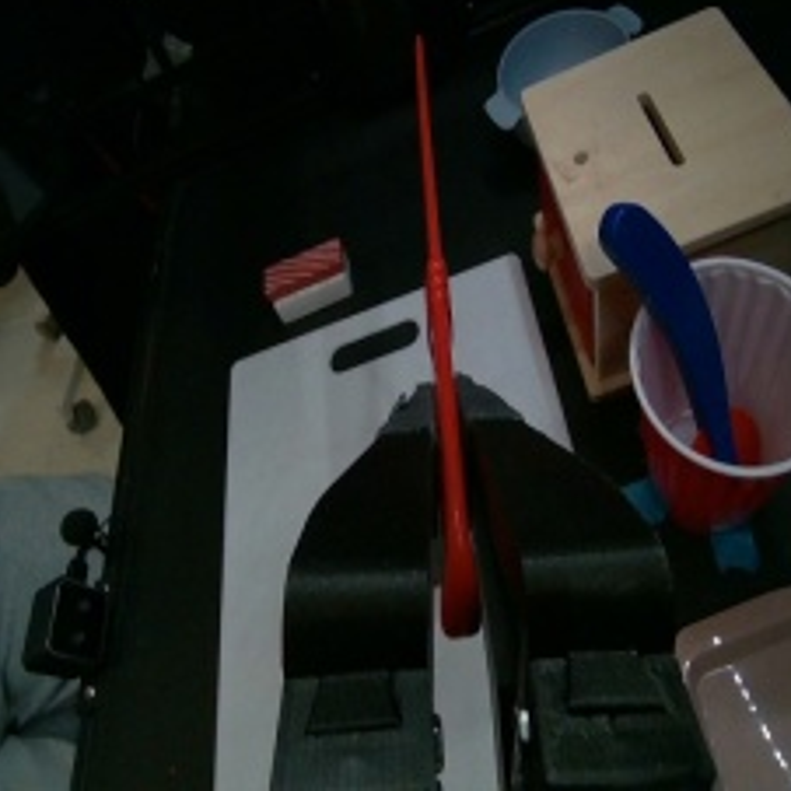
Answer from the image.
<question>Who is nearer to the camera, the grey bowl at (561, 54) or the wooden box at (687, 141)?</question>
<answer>wooden box</answer>
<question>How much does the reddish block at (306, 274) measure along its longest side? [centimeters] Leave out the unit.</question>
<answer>7.6</answer>
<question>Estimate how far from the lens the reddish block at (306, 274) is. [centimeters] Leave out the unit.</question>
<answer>48.8</answer>
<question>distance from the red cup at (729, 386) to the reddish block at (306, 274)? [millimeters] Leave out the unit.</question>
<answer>335</answer>
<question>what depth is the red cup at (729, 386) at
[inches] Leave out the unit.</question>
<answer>13.2</answer>
